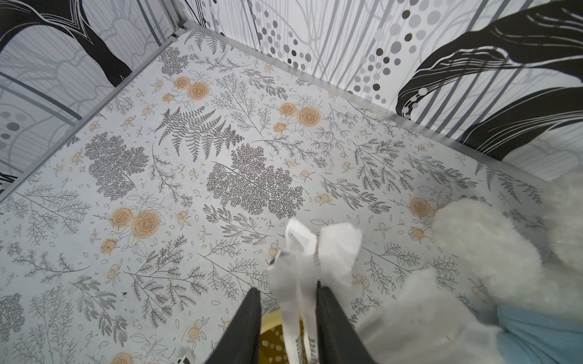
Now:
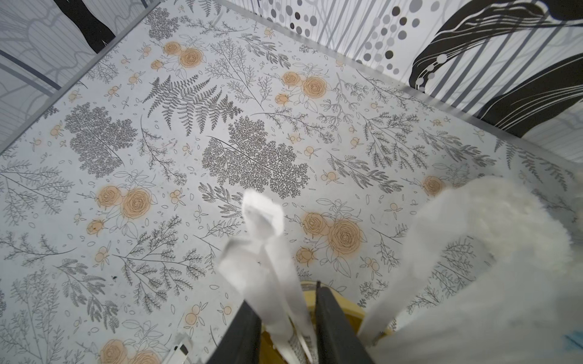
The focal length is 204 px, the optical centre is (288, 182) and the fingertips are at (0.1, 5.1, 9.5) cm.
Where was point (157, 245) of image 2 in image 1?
[164, 263]
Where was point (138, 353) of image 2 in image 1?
out of view
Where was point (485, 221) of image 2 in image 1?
[462, 241]
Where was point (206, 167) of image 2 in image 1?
[210, 190]
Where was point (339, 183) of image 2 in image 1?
[331, 204]
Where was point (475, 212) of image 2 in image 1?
[452, 233]
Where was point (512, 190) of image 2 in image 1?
[484, 213]
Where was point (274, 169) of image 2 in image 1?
[272, 192]
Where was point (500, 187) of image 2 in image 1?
[473, 209]
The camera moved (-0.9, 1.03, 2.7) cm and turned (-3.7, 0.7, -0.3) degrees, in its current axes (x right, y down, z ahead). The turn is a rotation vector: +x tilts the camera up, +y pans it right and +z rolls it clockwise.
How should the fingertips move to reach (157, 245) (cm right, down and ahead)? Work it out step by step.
Match in image 1: (164, 263)
Lens distortion: small
Corrected for the turn = (164, 263) rotated by (3.7, -0.7, 0.3) degrees = (163, 248)
Parallax in x = 163 - 157 = 6 px, too small to triangulate
Depth: about 25.9 cm
Right of the camera: about -16.7 cm
Down from the camera: about 7.5 cm
From the fingertips = (right, down, depth) - fingertips = (-16.7, 7.5, 25.9) - (0.1, 5.1, 9.5) = (-16.8, 2.4, 16.4) cm
Between the fingers? no
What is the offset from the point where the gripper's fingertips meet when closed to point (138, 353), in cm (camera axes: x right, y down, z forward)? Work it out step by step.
Match in image 1: out of view, so can't triangulate
Depth: about 22.6 cm
Right of the camera: about -16.7 cm
Down from the camera: about 17.7 cm
From the fingertips = (right, down, depth) - fingertips = (-16.7, 17.7, 22.6) - (0.1, 5.1, 9.5) = (-16.8, 12.6, 13.1) cm
Between the fingers? no
